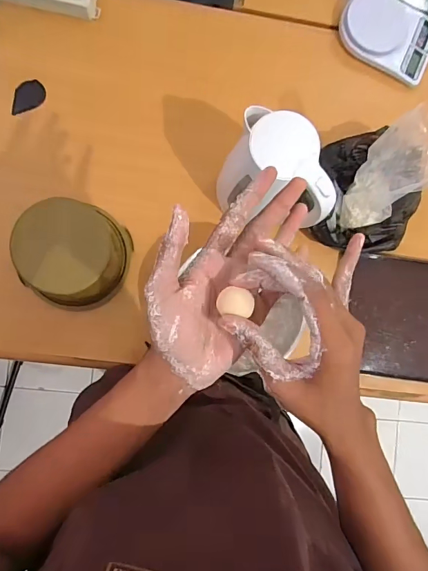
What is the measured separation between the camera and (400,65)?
827 mm

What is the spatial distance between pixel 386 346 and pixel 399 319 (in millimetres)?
110

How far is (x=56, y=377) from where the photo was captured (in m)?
1.372

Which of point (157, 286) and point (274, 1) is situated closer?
point (157, 286)

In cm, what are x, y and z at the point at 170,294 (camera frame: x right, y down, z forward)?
(-3.3, 0.7, 29.4)

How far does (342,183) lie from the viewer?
2.585ft

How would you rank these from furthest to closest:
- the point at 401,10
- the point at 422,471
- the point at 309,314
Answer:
the point at 422,471 → the point at 401,10 → the point at 309,314

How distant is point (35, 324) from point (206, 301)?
1.697 feet

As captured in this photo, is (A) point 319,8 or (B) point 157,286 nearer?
(B) point 157,286

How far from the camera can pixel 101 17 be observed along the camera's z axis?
78.0cm

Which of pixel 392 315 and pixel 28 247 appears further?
pixel 392 315

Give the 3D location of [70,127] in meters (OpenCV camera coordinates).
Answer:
(-0.272, -0.298, 0.758)

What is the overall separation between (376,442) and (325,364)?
0.118 m

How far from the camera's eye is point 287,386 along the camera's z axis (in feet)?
0.953

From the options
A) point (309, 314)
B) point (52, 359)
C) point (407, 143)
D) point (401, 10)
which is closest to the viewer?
point (309, 314)

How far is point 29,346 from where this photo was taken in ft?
2.318

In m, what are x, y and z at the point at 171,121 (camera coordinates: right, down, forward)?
(-0.084, -0.319, 0.788)

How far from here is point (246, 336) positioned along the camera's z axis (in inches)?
11.69

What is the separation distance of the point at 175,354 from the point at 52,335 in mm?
507

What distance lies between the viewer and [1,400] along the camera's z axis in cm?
136.7

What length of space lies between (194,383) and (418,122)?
0.512m

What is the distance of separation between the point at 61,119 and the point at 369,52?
62.3 cm

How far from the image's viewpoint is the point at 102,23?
77.7 cm
